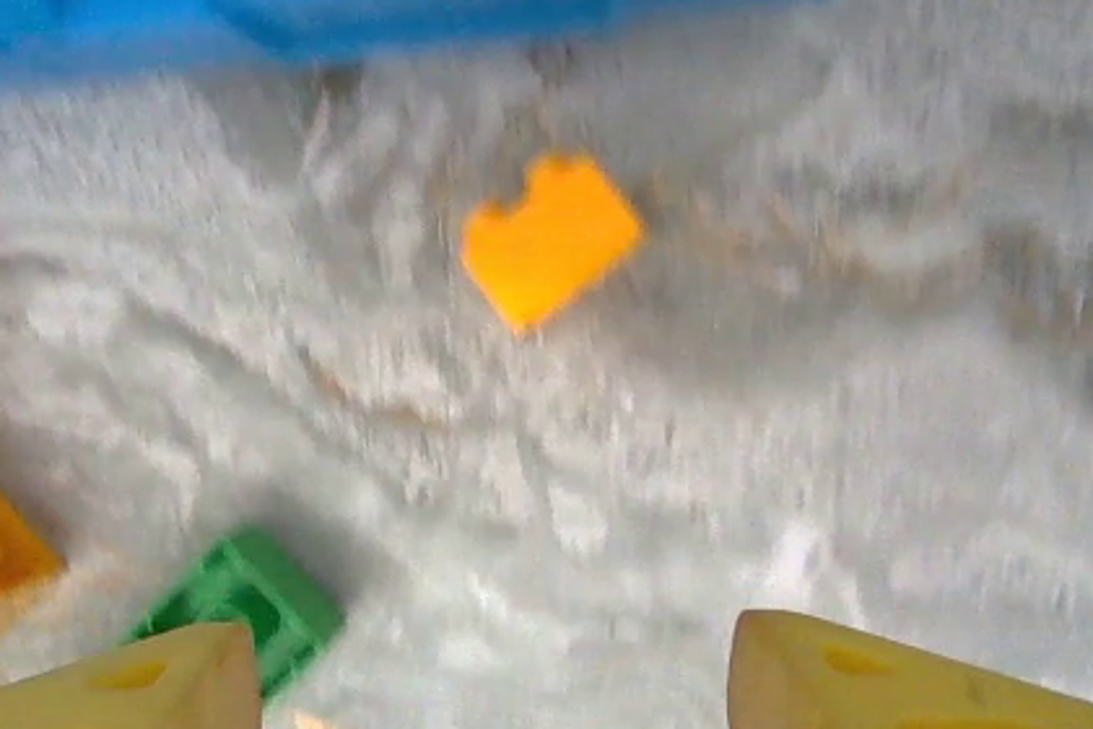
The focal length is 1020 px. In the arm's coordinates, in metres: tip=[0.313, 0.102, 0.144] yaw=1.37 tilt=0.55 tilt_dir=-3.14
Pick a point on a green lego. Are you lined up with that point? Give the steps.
Green lego: pixel (247, 579)
Where the gripper would land: (565, 499)
Gap right in the picture ≈ -0.064 m
Gap up in the picture ≈ -0.014 m
Picture right, in the arm's axes = (cos(yaw), sin(yaw)) = (cos(1.37), sin(1.37)) = (0.199, 0.980)
Picture up, in the arm's axes = (-sin(yaw), cos(yaw)) = (-0.980, 0.199)
Move = gap right × picture right + gap up × picture up = -0.064 × (0.199, 0.980) + (-0.014) × (-0.980, 0.199) = (0.001, -0.066) m
New position = tip + move = (0.313, 0.102) + (0.001, -0.066) = (0.314, 0.036) m
Length of the move = √(0.001² + (-0.066)²) = 0.066 m
Lined up (within 0.02 m)? 0.066 ≥ 0.02, so no
